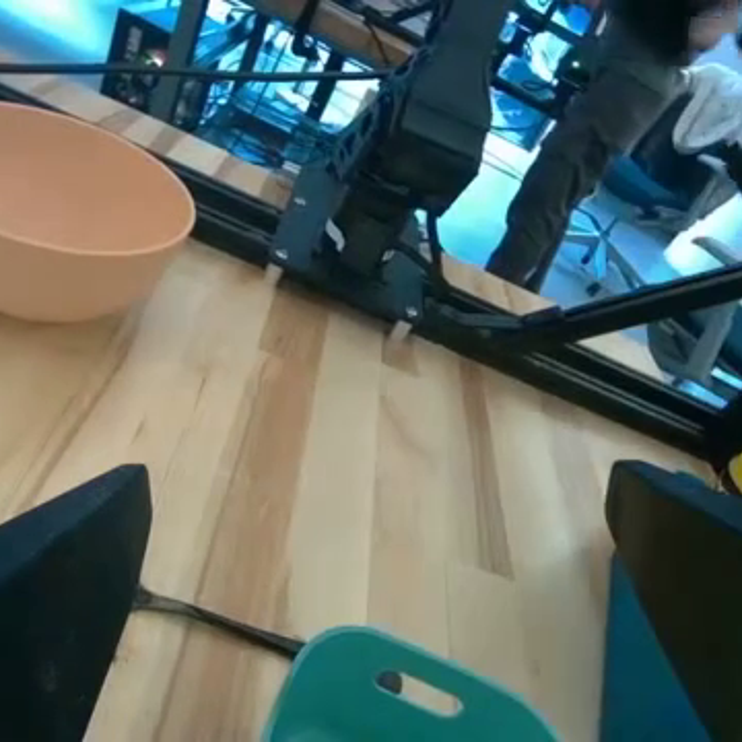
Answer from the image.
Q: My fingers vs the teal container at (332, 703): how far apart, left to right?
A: 0.4 inches to the left
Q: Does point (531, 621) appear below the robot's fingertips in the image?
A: Yes
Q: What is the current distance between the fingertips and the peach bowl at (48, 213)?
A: 14.5 inches
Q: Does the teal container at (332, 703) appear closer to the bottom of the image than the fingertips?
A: Yes
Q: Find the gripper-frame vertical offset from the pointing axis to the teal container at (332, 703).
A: 5.4 inches down
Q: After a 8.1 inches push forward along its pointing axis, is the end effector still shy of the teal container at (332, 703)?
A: No
